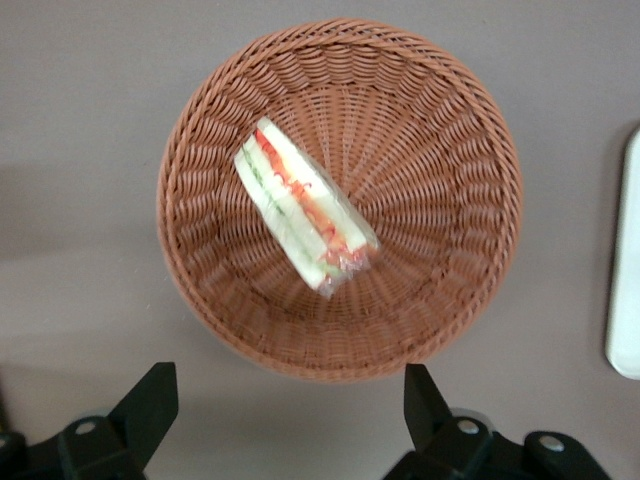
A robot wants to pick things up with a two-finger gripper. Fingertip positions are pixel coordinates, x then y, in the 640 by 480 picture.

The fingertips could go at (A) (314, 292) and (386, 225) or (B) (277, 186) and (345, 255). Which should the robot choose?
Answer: A

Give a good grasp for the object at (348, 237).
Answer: [[278, 254], [347, 187]]

